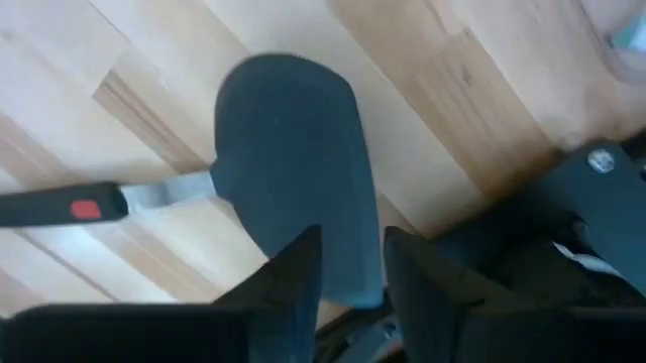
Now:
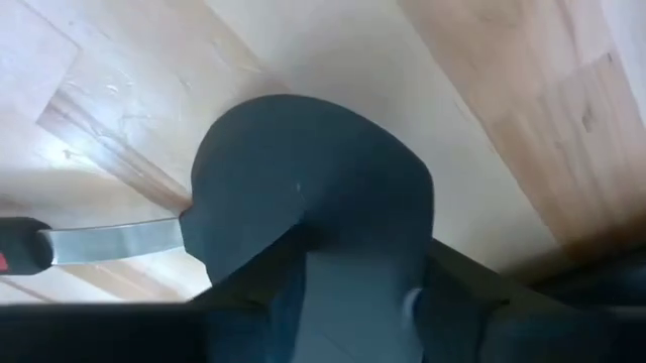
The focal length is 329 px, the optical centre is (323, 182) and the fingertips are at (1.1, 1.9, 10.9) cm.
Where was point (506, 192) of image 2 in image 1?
[426, 142]
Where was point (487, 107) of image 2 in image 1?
[396, 72]
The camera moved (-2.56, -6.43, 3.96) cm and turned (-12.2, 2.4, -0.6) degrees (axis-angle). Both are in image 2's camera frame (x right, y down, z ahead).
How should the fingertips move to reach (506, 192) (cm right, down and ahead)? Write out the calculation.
In image 1: (426, 142)
Lens distortion: small
Corrected for the turn = (426, 142) rotated by (12.2, -2.4, 0.6) degrees = (417, 70)
Shift in y = 70 − 192 = -122 px
Pixels from centre = 70 − 182 = -112 px
Depth = (focal length × move down − pixels from centre × move ahead) ÷ shift = (329 × (-6.43) − (-112) × 3.96) ÷ (-122) = (-2115.47 − (-443.52)) ÷ (-122) = -1671.95 ÷ (-122) = 13.7 cm
Right of the camera = (x − centre x) × depth ÷ focal length = (506 − 323) × 13.7 ÷ 329 = 7.6 cm
Down from the camera = (y − centre y) × depth ÷ focal length = (192 − 182) × 13.7 ÷ 329 = 0.4 cm
Offset = (right, down, depth) − fingertips = (7.6, 0.4, 13.7) − (1.1, 1.9, 10.9) = (6.5, -1.5, 2.8) cm
Would closing now pinch that exact spot? no
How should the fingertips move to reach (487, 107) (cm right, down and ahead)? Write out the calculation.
In image 1: (396, 72)
Lens distortion: small
Corrected for the turn = (396, 72) rotated by (12.2, -2.4, 0.6) degrees = (390, -11)
Shift in y = -11 − 107 = -118 px
Pixels from centre = -11 − 182 = -193 px
Depth = (focal length × move down − pixels from centre × move ahead) ÷ shift = (329 × (-6.43) − (-193) × 3.96) ÷ (-118) = (-2115.47 − (-764.28)) ÷ (-118) = -1351.19 ÷ (-118) = 11.5 cm
Right of the camera = (x − centre x) × depth ÷ focal length = (487 − 323) × 11.5 ÷ 329 = 5.7 cm
Down from the camera = (y − centre y) × depth ÷ focal length = (107 − 182) × 11.5 ÷ 329 = -2.6 cm
Offset = (right, down, depth) − fingertips = (5.7, -2.6, 11.5) − (1.1, 1.9, 10.9) = (4.6, -4.5, 0.6) cm
Would closing now pinch that exact spot? no
